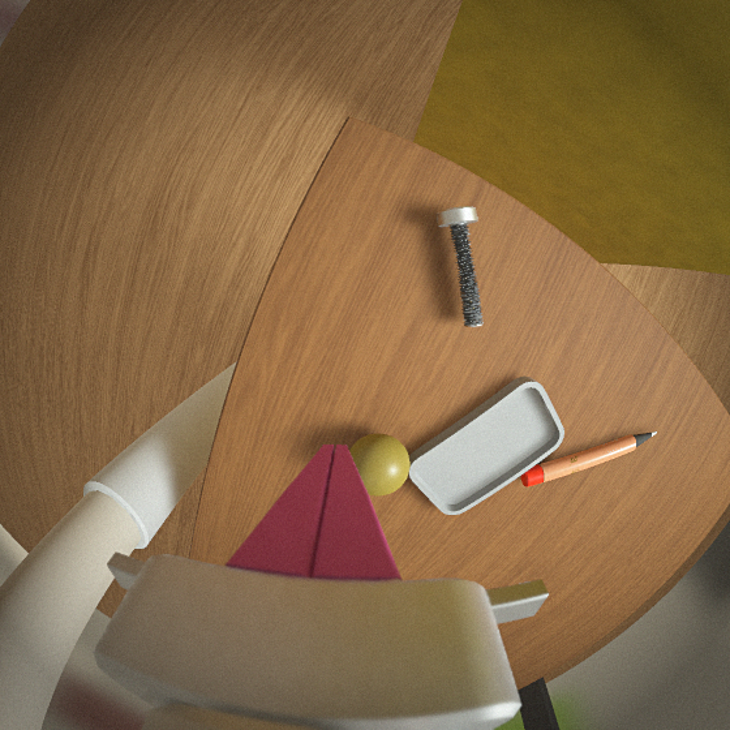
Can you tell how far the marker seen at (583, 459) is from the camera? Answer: 0.205 meters.
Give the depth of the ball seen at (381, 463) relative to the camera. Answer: 0.178 meters.
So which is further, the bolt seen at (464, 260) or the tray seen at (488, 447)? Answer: The tray.
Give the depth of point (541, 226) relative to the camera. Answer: 0.171 meters.
